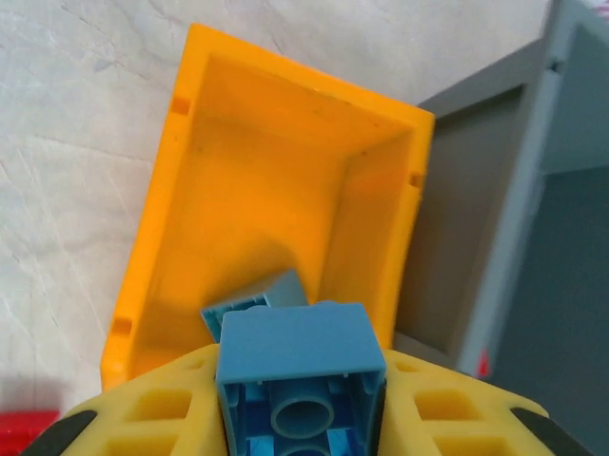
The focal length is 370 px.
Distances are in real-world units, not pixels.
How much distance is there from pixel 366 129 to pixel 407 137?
0.02 meters

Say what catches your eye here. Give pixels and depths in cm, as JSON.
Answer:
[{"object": "orange-yellow container", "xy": [181, 237], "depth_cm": 21.8}, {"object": "blue lego", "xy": [297, 351], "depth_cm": 7.3}]

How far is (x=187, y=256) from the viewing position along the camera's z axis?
0.719ft

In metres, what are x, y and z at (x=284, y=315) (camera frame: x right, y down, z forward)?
(-0.003, 0.019, 0.082)

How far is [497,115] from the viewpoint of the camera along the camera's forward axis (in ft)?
0.57

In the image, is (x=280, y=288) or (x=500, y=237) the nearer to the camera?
(x=500, y=237)

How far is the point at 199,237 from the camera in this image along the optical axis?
22.1 centimetres

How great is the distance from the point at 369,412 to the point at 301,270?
0.552 feet

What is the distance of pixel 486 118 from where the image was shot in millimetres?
181

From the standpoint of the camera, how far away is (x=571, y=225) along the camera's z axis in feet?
0.88

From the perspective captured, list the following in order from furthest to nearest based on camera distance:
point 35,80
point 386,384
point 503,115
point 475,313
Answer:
point 35,80
point 503,115
point 475,313
point 386,384

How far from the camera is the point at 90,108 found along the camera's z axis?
0.20 meters

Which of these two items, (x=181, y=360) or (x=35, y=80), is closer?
(x=181, y=360)

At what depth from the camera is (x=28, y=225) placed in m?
0.20

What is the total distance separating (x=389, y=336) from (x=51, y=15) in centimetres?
24.2

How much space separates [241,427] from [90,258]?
0.549ft

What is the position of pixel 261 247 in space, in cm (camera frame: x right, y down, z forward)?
(-2.3, 1.1, 23.3)

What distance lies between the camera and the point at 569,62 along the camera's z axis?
0.18m
